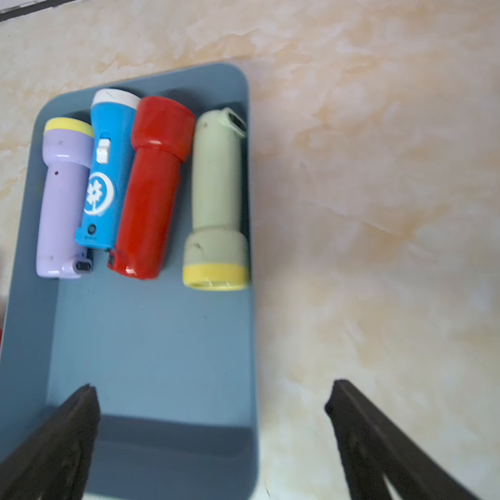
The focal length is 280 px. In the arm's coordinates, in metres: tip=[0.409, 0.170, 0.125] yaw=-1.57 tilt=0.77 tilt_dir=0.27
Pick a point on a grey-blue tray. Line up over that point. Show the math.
Grey-blue tray: at (153, 346)
Spot straight below the gripper: (256, 365)
Offset right in the image: about -0.079 m
Offset up in the image: about 0.010 m
Image right, in the arm's axes = (cos(yaw), sin(yaw)) = (cos(-1.57), sin(-1.57)) = (0.001, -1.000)
Image up, in the arm's axes = (-sin(yaw), cos(yaw)) = (1.000, 0.001)
Move = offset right * image right + offset up * image up = -0.079 * (0.001, -1.000) + 0.010 * (1.000, 0.001) = (0.010, 0.079) m
New position = tip + move = (0.409, 0.170) + (0.010, 0.079) = (0.419, 0.249) m
Distance to move = sqrt(0.010^2 + 0.079^2) = 0.080 m
Already lined up (within 0.02 m)? 0.080 >= 0.02, so no
